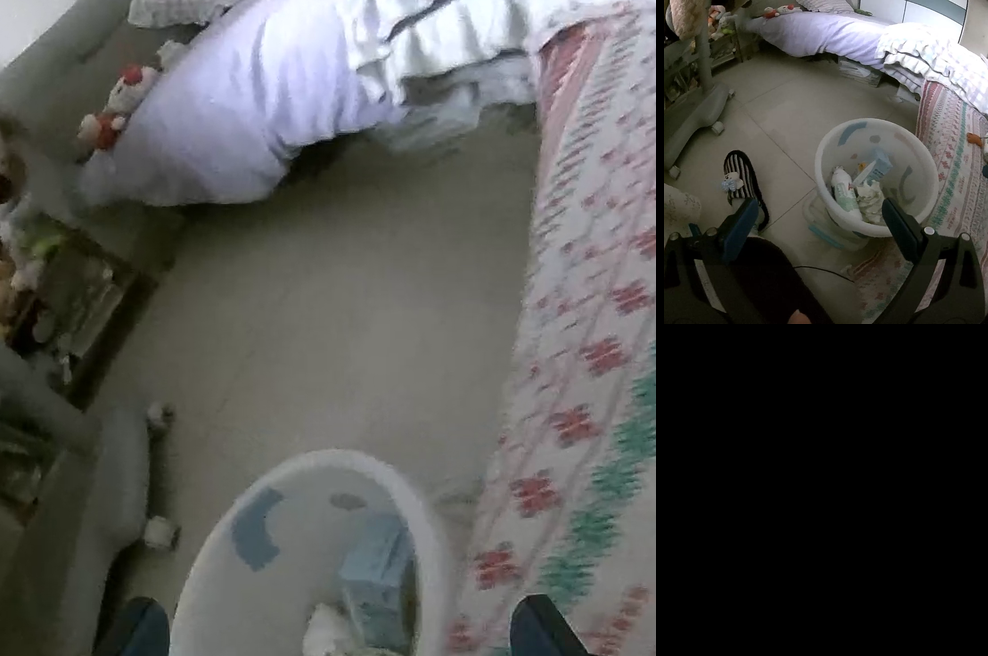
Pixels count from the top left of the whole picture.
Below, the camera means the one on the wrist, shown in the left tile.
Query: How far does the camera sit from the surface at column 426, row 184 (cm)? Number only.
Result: 91.2
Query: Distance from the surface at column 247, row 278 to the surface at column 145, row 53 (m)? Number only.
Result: 0.807
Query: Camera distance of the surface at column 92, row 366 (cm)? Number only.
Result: 153.6
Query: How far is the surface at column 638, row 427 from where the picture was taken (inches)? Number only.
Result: 6.2
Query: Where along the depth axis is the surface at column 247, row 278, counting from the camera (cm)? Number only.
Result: 117.7
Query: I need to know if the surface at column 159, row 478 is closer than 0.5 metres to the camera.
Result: no
